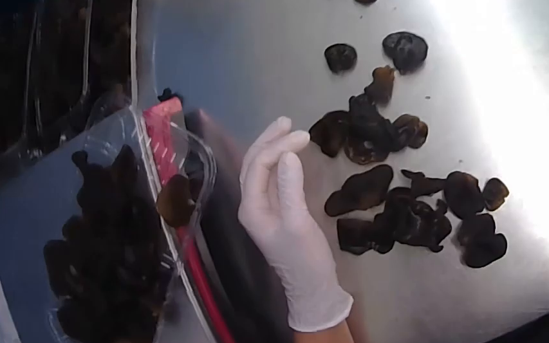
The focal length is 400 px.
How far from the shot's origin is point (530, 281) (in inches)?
11.49

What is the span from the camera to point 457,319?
0.31 meters

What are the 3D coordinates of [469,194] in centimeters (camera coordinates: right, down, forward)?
(16.0, 2.3, 30.2)

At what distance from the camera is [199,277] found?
31.2 centimetres

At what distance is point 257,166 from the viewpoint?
0.29 m

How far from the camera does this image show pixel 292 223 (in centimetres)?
28.0

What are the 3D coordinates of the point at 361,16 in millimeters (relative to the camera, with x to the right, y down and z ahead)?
(81, -151, 359)

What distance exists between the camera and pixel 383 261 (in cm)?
34.3

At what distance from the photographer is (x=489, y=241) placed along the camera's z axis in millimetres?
294

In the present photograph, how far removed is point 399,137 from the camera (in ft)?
1.07

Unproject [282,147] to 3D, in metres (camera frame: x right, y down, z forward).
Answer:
(0.006, -0.017, 0.295)

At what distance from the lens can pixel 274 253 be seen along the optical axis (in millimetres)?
292
